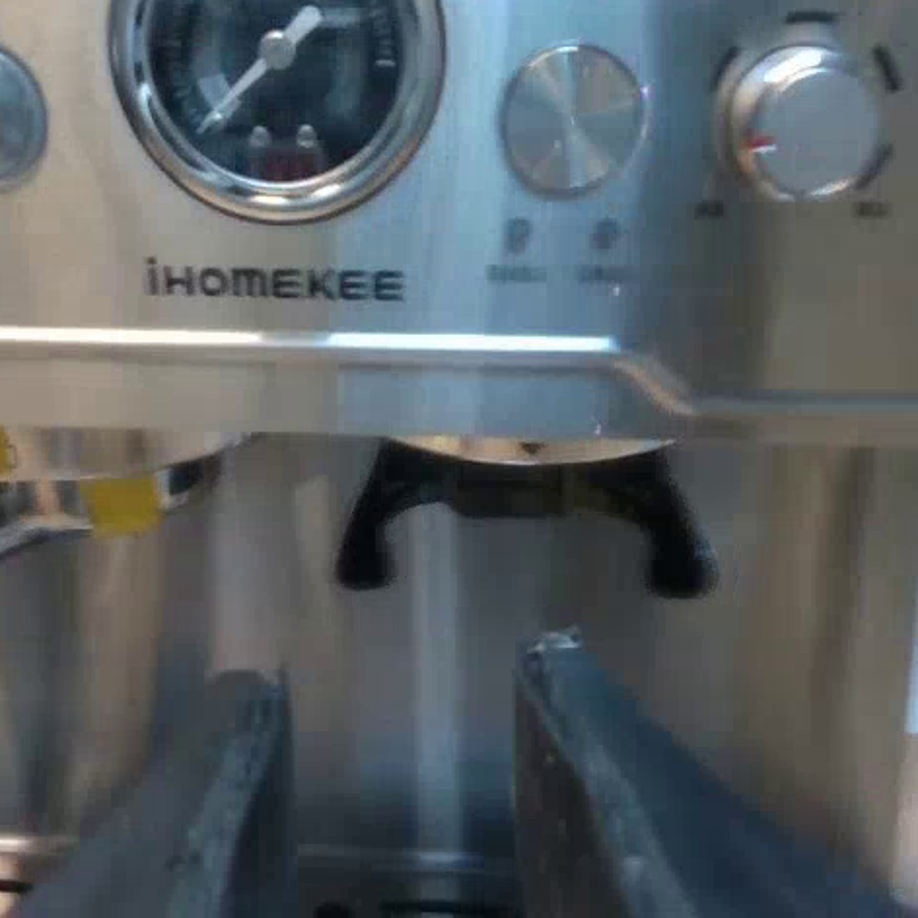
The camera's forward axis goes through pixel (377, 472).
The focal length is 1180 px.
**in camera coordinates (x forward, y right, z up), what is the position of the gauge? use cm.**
(17.7, -1.5, 5.5)

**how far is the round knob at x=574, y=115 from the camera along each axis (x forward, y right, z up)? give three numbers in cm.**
(17.2, 2.8, 5.2)

